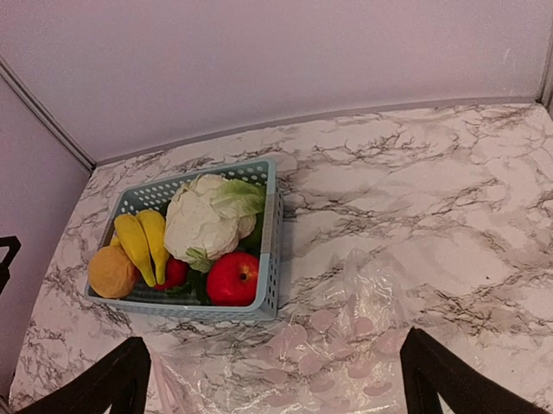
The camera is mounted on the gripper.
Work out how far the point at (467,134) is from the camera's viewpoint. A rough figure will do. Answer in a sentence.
Looking through the camera, the point at (467,134) is about 41 cm away.
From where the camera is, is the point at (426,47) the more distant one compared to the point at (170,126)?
No
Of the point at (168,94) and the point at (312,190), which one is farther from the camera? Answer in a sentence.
Comparing the point at (312,190) with the point at (168,94), the object at greater depth is the point at (168,94).
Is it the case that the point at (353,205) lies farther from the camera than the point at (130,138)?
No
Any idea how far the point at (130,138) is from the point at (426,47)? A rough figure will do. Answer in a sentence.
The distance of the point at (130,138) from the point at (426,47) is about 71 cm.
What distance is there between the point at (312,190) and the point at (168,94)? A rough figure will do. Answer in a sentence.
The estimated distance from the point at (168,94) to the point at (312,190) is 38 cm.
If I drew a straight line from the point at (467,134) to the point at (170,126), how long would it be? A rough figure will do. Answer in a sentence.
The vector from the point at (467,134) to the point at (170,126) has a length of 62 cm.
